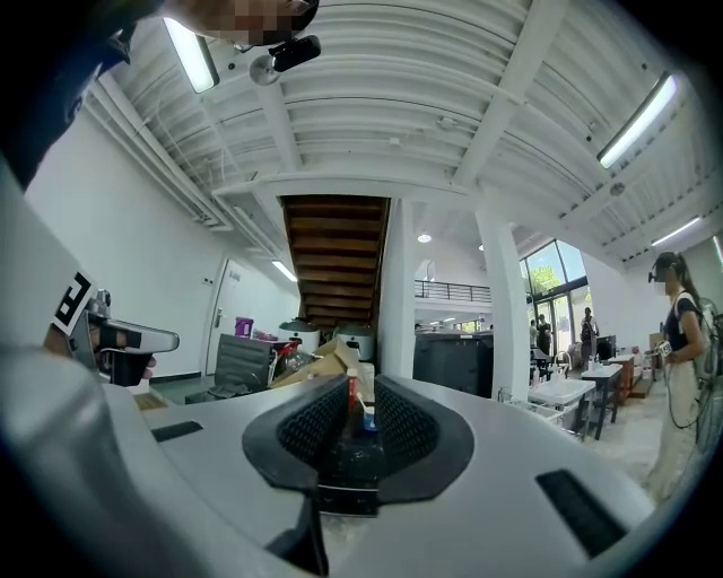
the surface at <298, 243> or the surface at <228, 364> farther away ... the surface at <298, 243>
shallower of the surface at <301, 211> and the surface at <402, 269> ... the surface at <402, 269>
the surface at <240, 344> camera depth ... 113 centimetres
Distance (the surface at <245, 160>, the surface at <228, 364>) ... 198 centimetres
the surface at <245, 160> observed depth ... 133 centimetres
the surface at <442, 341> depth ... 126 centimetres
